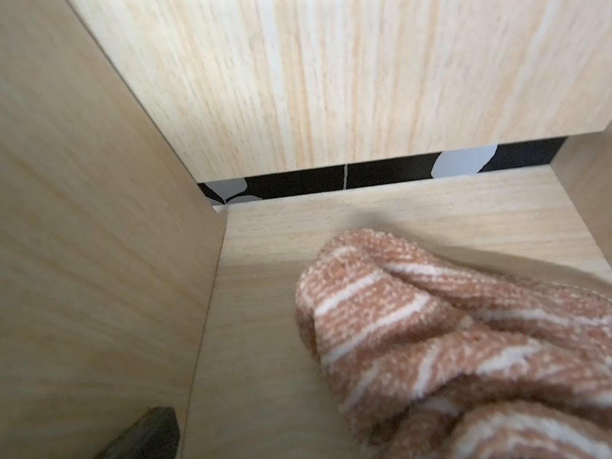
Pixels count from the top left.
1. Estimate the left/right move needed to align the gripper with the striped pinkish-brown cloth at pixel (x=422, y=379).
right: 0.029 meters
